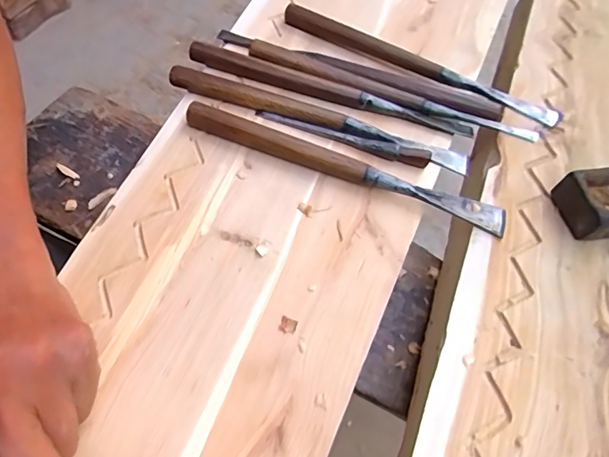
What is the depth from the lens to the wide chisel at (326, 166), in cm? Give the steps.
Edge pixels: (186, 111), (504, 225)
Actual size across the line of sight ~ 25.6 cm
Apparent size = sqrt((504 - 186)**2 + (225 - 111)**2) = 338 px
Focal length ~ 460 px
Depth = focal length * actual size / apparent size = 460 * 25.6 / 338 = 34.8 cm
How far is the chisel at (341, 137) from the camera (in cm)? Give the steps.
Edge pixels: (256, 115), (430, 159)
Actual size across the line of sight ~ 14.7 cm
Apparent size = sqrt((430 - 256)**2 + (159 - 115)**2) = 179 px
Depth = focal length * actual size / apparent size = 460 * 14.7 / 179 = 37.8 cm
